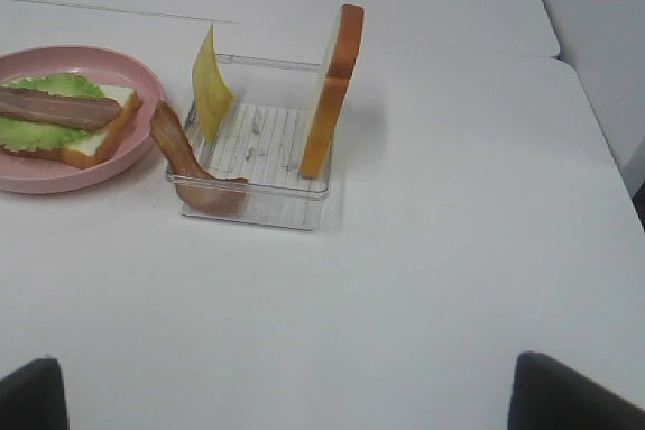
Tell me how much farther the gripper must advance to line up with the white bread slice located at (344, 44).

approximately 34.4 cm

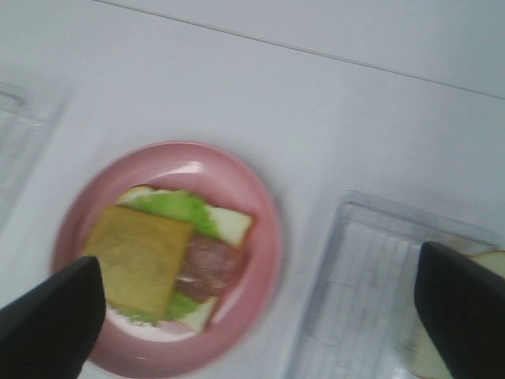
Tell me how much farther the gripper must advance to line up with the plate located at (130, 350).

approximately 17.0 cm

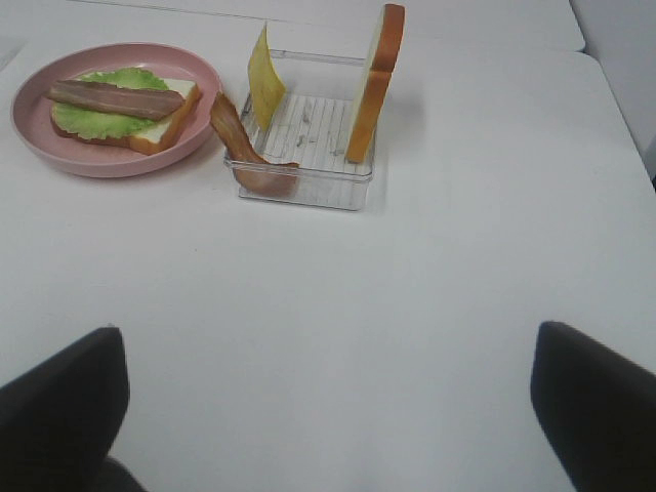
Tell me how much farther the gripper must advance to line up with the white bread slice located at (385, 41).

approximately 34.4 cm

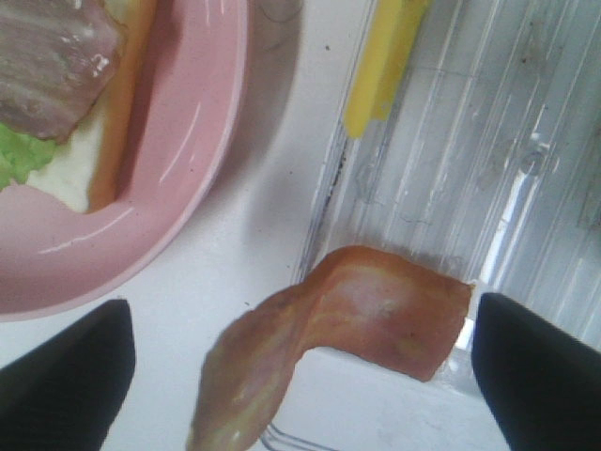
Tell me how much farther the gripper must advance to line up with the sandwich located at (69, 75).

approximately 5.2 cm

